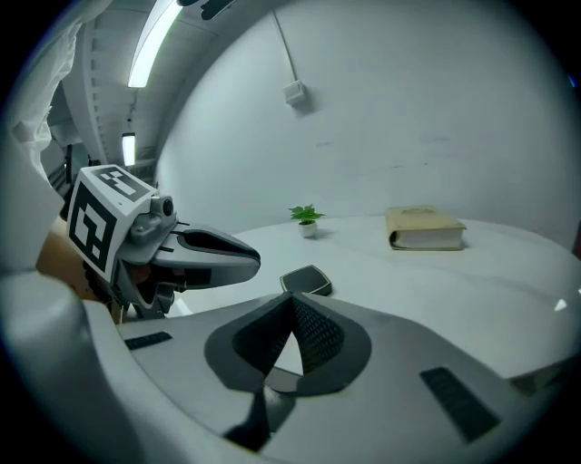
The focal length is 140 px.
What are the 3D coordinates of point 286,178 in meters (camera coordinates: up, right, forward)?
(0.245, -0.032, 0.664)

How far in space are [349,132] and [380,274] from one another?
1.703ft

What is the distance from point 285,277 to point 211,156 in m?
1.193

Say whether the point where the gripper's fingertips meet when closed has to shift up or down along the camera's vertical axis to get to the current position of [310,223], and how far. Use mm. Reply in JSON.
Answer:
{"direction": "up", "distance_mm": 67}

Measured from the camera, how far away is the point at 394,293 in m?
0.154

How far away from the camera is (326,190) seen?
57.7 cm

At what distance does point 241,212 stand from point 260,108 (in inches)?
26.50

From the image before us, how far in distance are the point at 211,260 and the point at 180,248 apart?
0.033 m

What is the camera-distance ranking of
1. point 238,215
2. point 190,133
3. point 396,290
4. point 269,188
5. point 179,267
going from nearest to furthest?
point 179,267
point 396,290
point 269,188
point 238,215
point 190,133

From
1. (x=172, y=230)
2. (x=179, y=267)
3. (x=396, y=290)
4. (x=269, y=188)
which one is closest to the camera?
(x=179, y=267)

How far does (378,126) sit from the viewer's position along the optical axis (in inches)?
15.31

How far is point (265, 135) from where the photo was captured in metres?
0.646

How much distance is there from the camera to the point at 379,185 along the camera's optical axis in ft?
1.507

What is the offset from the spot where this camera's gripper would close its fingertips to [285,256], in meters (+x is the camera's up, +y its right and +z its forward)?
(-0.018, -0.011, 0.227)

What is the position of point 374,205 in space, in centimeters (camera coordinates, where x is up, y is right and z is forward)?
(8.9, 32.0, 49.1)

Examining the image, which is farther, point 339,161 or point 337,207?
point 337,207

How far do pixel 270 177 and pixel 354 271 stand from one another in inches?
25.41

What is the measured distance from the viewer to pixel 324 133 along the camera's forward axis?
1.641 feet

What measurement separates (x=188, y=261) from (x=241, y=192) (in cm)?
86.6

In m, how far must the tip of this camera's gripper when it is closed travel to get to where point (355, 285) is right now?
0.139

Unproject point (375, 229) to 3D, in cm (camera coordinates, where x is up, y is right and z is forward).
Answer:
(-0.5, 24.6, 37.5)

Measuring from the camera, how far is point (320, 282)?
0.620 feet

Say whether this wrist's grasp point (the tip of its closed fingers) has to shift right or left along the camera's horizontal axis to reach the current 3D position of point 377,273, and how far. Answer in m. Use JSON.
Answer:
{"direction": "right", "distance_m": 0.148}

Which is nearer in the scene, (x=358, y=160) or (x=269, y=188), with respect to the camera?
(x=358, y=160)

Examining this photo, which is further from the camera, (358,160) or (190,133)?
(190,133)

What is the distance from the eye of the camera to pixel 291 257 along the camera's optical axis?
12.76 inches

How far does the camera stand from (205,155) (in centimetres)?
101.3
